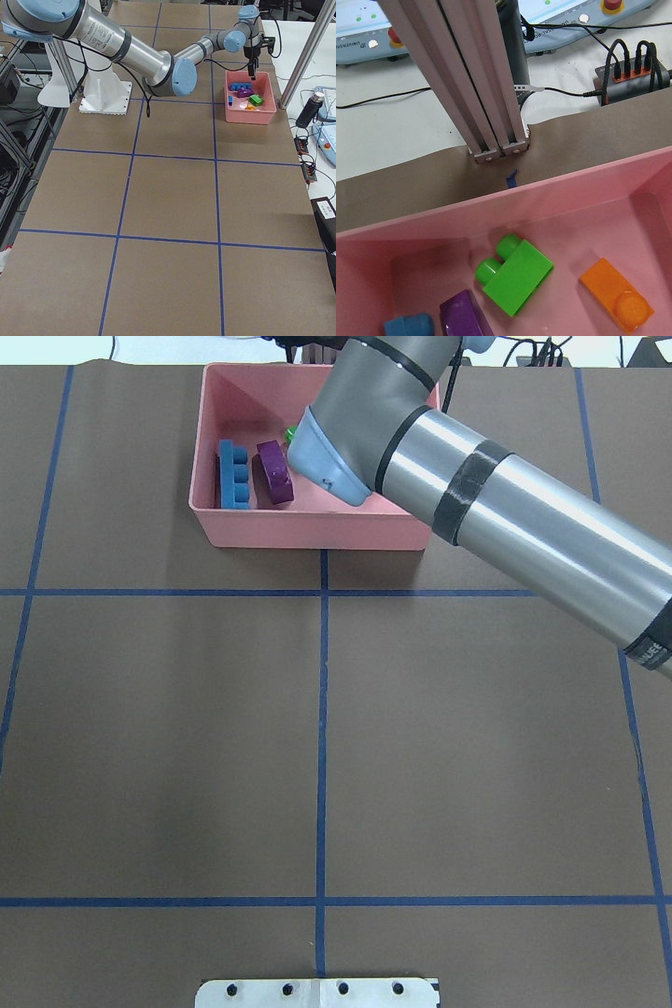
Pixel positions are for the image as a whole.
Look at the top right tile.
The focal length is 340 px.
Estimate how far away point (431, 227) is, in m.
0.32
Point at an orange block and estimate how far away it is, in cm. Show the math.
Location: (616, 296)
Opposite edges: (592, 266), (642, 324)
Size in the image = sqrt((642 - 592)**2 + (324 - 266)**2) = 77 px
Actual size ~ 7.0 cm
Depth = focal length * actual size / size in the image = 340 * 7.0 / 77 = 30.9 cm
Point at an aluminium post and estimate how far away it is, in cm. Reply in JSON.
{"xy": [485, 96], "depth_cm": 28.7}
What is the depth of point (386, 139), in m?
0.56
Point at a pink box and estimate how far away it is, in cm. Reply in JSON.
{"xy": [506, 197], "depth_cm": 29.2}
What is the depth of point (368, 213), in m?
0.41
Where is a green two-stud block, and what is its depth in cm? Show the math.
Location: (514, 274)
Opposite edges: (490, 298), (533, 246)
Size in the image = sqrt((533 - 490)**2 + (298 - 246)**2) = 67 px
Actual size ~ 6.6 cm
Depth = focal length * actual size / size in the image = 340 * 6.6 / 67 = 33.5 cm
